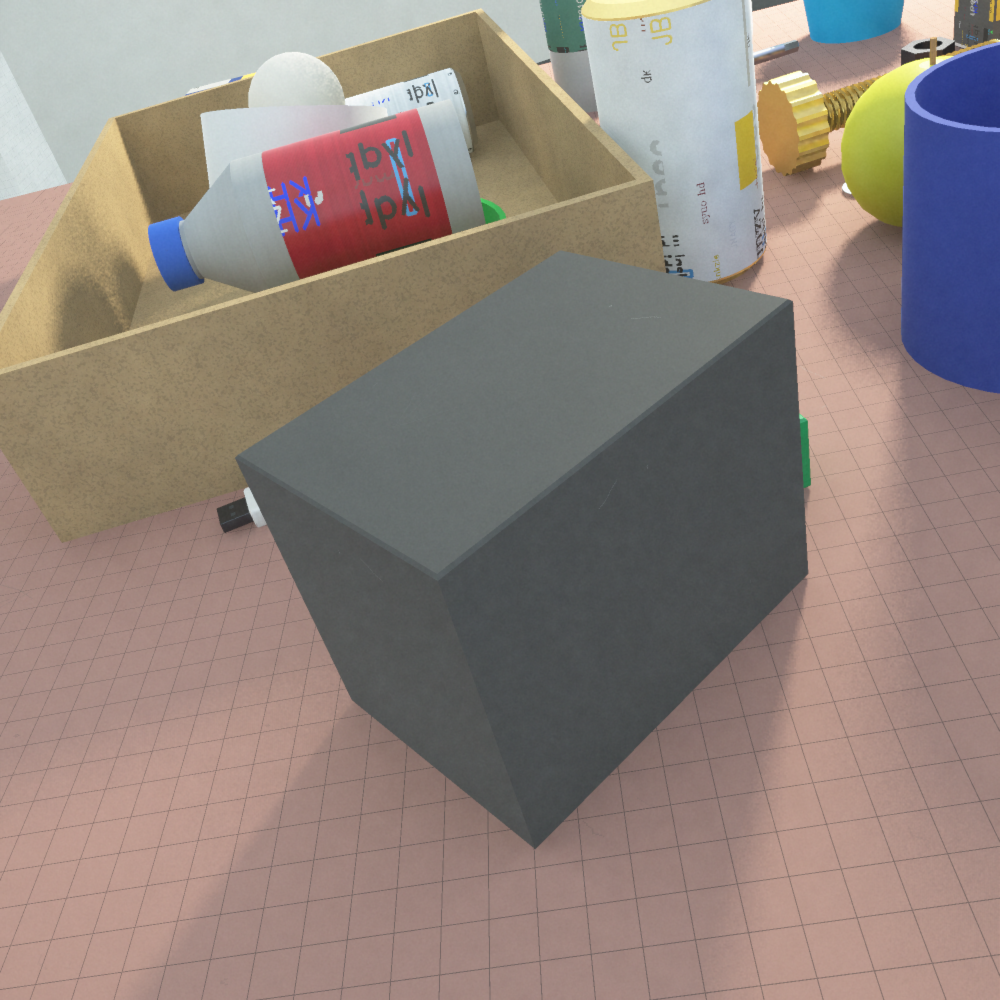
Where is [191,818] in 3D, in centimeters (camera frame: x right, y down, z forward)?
(-8.5, 8.8, 27.1)

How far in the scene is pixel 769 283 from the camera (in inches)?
16.99

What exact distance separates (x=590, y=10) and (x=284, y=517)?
10.45 inches

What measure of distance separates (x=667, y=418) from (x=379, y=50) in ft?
1.771

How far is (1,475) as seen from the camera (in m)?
0.456

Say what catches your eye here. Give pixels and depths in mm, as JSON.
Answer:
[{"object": "box", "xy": [547, 521], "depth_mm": 201}]

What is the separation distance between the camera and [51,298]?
0.451 m

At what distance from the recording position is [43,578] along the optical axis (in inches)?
14.98

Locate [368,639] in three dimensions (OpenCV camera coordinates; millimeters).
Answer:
(-32, 34, 242)

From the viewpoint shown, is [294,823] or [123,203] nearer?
[294,823]

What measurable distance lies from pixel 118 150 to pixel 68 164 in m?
2.803

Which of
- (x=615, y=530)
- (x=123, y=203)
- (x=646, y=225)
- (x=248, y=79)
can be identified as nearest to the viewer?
(x=615, y=530)

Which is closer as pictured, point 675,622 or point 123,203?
point 675,622

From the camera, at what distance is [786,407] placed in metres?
0.250

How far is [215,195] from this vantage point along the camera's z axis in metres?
0.416

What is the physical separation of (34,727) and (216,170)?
292mm

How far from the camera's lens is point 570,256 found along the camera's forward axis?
0.282m

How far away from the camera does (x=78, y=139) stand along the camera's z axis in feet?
10.025
